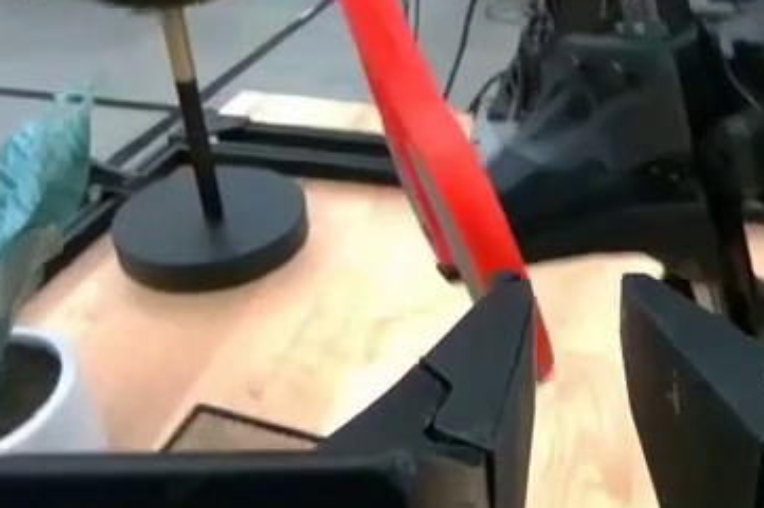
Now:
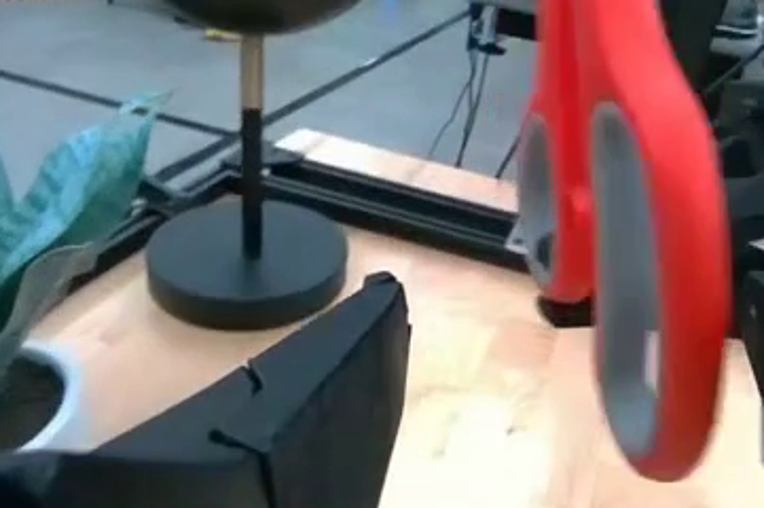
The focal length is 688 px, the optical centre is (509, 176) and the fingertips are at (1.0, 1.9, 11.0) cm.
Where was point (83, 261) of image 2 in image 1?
[50, 246]
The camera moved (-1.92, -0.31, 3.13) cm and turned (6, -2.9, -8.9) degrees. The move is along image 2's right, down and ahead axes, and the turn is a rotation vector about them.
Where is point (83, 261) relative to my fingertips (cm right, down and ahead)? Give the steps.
In image 1: (50, 246)
Lens distortion: small, but the shift is too small to rely on once the turn is undone
Estimated depth ~ 28.5 cm
Right of the camera ~ -17.8 cm
Down from the camera ~ 3.6 cm
From the fingertips = (right, down, depth) - fingertips = (-17.8, 3.6, 28.5) - (1.0, 1.9, 11.0) = (-18.8, 1.7, 17.5) cm
Between the fingers? no
